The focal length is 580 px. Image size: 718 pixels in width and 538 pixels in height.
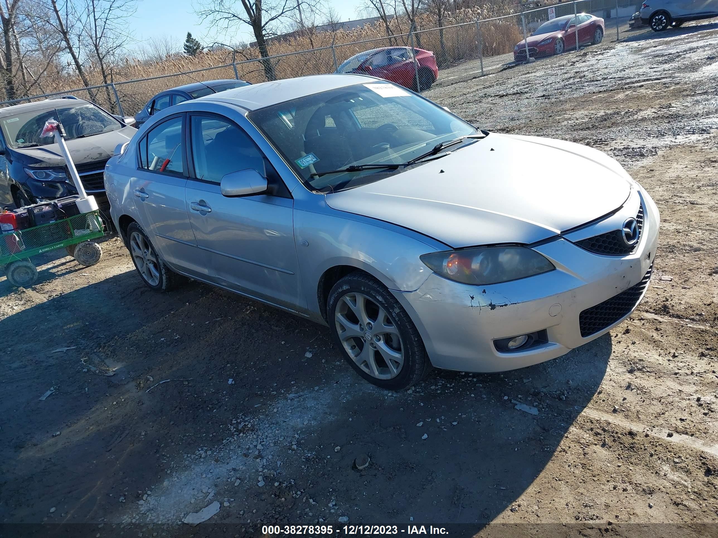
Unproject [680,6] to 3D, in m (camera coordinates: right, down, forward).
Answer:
(11.56, -9.44, 20.89)

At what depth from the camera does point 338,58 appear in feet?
72.6

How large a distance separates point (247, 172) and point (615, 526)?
2.85 m

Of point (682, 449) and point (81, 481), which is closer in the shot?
point (682, 449)

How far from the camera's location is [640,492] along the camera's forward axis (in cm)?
256

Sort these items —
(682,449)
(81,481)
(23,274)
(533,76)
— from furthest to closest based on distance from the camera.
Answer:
(533,76)
(23,274)
(81,481)
(682,449)

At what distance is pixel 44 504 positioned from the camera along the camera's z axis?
3221 millimetres

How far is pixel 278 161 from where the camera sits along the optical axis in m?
3.89

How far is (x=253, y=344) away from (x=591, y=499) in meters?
2.78

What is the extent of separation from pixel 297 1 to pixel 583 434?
856 inches

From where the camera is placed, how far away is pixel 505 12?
3516cm

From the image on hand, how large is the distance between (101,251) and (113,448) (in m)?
4.74

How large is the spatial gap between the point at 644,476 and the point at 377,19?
32.0 m

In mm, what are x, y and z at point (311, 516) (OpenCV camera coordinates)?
(-229, 1193, 2795)

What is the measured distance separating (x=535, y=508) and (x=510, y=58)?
2480 cm

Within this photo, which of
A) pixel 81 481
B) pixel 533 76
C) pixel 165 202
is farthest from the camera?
pixel 533 76

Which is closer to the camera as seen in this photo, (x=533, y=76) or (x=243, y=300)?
(x=243, y=300)

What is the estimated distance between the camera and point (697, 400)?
304 centimetres

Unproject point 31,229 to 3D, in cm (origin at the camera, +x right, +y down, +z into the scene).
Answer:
(-380, -46, 673)

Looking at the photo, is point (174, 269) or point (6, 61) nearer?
point (174, 269)

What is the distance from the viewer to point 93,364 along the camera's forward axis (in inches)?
187

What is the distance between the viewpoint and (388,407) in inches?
137

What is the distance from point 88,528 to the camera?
9.83 feet
